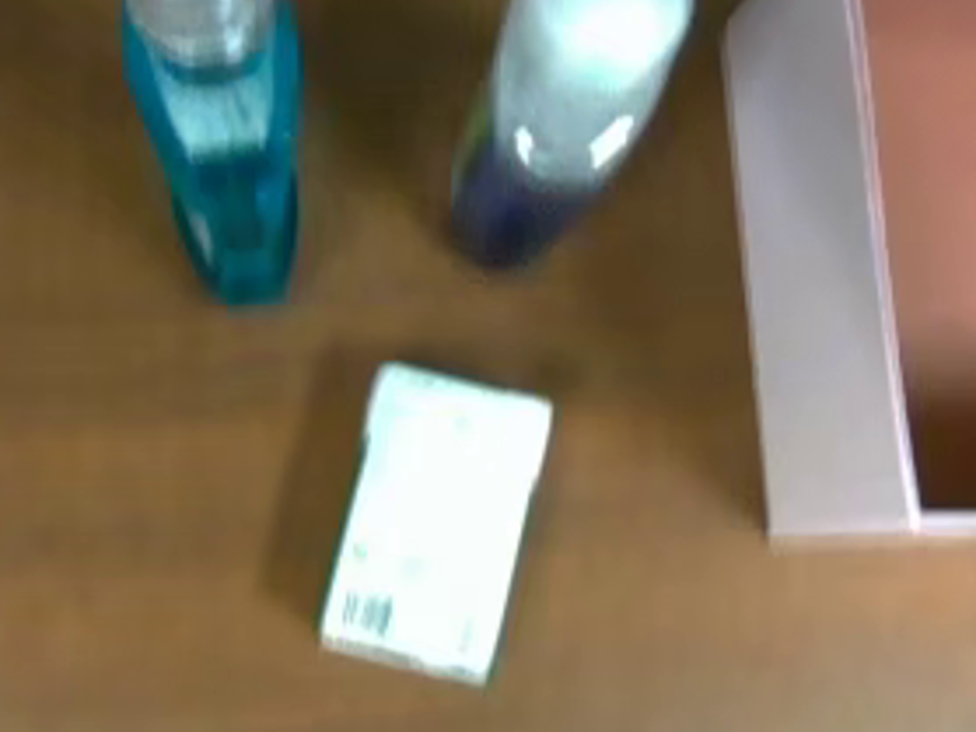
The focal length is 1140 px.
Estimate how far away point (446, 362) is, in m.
0.389
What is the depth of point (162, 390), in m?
0.374
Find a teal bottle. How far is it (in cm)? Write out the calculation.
Pixel: (215, 64)
Edges: (132, 81), (300, 66)
Size in the image = √((300 − 132)² + (81 − 66)²) = 169 px
Real size ≈ 3.7 cm
Distance from the camera = focal length × real size ÷ size in the image = 1140 × 3.7 ÷ 169 = 25.0 cm
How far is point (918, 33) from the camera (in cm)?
42.8
